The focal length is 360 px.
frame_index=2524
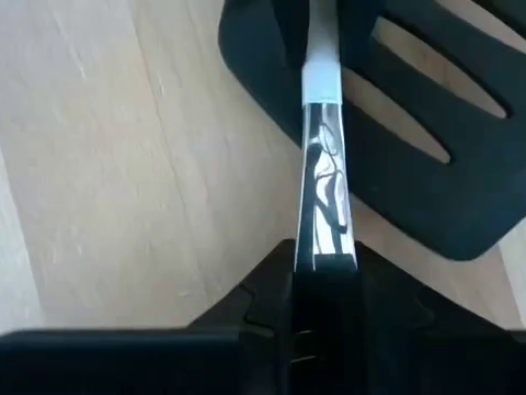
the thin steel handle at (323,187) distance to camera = 8.5 cm
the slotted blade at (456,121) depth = 9.5 cm
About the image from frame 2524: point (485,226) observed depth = 9.3 cm
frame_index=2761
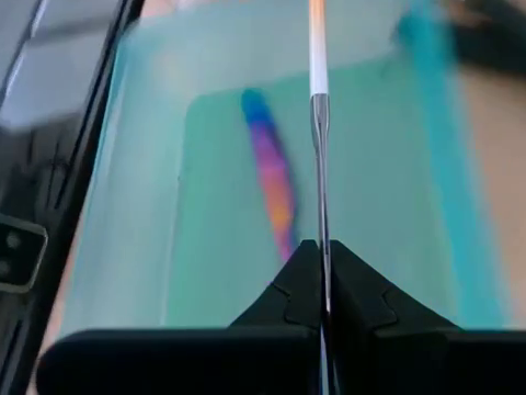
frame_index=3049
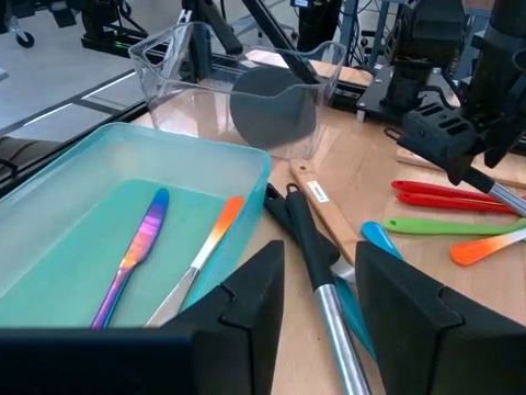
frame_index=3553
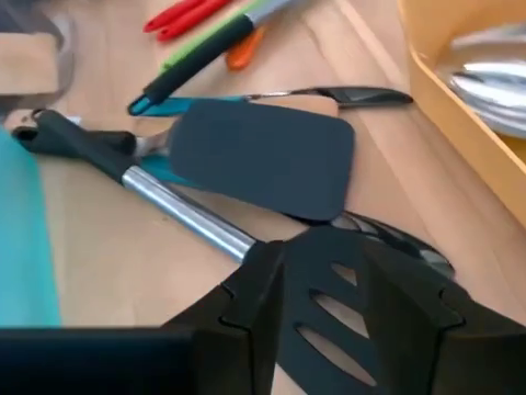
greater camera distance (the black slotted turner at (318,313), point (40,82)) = Point (40,82)
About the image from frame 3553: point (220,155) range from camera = 23.6 cm
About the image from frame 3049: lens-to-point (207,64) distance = 63.3 cm
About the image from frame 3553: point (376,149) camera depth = 23.8 cm
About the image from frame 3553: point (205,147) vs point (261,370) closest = Point (261,370)
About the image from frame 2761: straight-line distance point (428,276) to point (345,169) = 8.0 cm
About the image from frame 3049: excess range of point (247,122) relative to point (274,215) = 7.8 cm
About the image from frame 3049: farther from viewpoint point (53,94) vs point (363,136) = Point (53,94)
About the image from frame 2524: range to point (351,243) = 8.3 cm
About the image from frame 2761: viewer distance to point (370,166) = 21.6 cm
